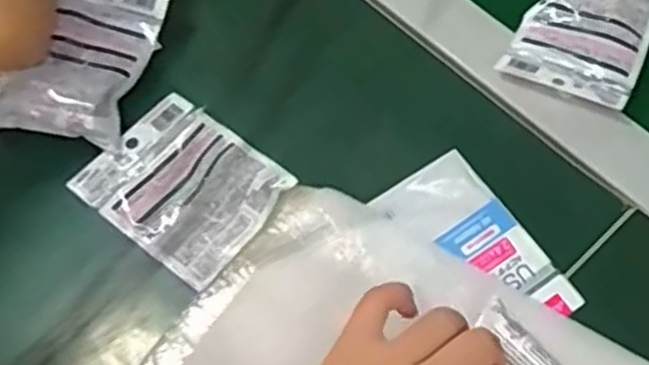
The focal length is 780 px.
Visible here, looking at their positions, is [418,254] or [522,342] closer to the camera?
[522,342]

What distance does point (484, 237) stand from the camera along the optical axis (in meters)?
0.50

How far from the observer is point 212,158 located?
1.824 ft

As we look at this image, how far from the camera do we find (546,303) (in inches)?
18.46

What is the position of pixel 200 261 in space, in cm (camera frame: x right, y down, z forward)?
(-7.6, 5.0, 51.7)

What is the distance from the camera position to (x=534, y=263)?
485mm

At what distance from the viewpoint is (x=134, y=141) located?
0.58m

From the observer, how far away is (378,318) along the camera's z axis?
1.351ft

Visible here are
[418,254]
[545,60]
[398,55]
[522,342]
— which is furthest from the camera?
[398,55]

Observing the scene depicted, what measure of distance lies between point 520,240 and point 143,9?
328mm

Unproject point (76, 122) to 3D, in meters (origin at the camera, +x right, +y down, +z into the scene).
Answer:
(-0.165, -0.041, 0.566)

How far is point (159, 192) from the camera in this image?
55.6 centimetres

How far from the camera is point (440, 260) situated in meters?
0.49

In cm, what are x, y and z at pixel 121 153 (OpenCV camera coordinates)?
(-13.9, -2.1, 57.5)

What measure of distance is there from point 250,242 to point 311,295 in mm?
53

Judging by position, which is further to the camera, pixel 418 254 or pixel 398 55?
pixel 398 55

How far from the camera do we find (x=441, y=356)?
15.53 inches

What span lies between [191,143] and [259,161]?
6.4 centimetres

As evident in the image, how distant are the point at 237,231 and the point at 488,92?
20.4 cm

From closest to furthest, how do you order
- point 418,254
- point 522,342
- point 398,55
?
point 522,342
point 418,254
point 398,55

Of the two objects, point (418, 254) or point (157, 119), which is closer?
point (418, 254)

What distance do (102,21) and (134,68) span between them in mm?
47

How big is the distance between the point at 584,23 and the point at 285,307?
0.977ft
